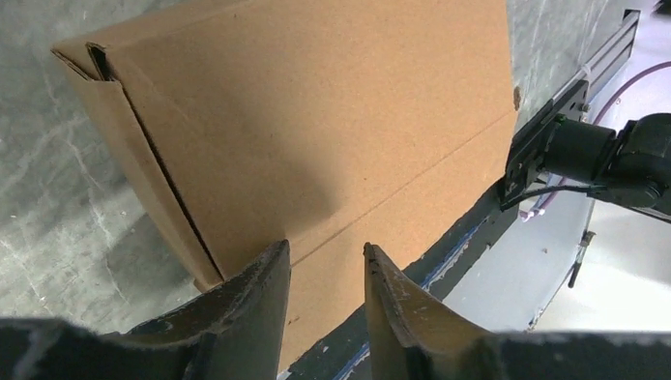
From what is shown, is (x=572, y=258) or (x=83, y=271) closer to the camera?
(x=83, y=271)

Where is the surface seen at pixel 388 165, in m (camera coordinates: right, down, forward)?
(0.022, -0.010, 0.175)

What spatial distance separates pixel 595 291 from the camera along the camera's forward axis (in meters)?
1.069

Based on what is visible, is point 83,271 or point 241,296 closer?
point 241,296

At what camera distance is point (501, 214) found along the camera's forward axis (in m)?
0.456

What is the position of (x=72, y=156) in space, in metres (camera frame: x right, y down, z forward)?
(-0.092, -0.012, 0.147)

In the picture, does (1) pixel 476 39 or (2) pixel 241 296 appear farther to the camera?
(1) pixel 476 39

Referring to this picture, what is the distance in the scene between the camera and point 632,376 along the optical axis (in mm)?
31

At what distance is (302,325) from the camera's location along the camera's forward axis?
0.170 m

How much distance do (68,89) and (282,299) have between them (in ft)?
0.325

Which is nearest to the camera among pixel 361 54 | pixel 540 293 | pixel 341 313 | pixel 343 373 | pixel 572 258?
pixel 361 54

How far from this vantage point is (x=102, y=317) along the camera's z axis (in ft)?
0.572

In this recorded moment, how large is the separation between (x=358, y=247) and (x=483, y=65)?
0.105 metres

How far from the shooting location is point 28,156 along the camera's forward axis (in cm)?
13.8

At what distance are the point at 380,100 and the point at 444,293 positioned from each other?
0.999 feet

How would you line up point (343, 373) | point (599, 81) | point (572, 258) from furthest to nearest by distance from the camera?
point (572, 258) > point (599, 81) > point (343, 373)

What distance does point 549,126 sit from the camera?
0.446 meters

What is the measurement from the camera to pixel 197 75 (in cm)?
11.6

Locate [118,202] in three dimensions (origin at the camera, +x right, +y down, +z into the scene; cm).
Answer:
(-8.5, 0.5, 16.3)

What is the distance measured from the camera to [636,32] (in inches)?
23.84

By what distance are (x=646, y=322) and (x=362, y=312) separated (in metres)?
1.056

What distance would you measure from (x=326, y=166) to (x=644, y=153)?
1.188ft

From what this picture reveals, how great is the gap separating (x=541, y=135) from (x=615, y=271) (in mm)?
780
